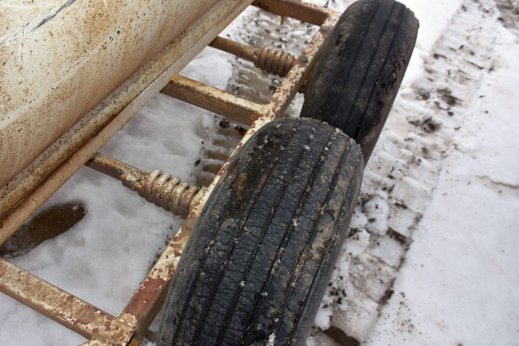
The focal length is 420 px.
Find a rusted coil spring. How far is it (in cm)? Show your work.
Location: (170, 193)
Opposite edges: (141, 182), (197, 203)
Size in pixels = √((197 − 141)² + (203 − 182)²) = 60 px
Physical size ≈ 12.0 cm
Depth = focal length × physical size ÷ size in pixels = 420 × 12.0 ÷ 60 = 84.0 cm
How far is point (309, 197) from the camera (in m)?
0.641
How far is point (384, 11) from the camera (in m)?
0.942
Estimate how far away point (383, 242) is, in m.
1.064
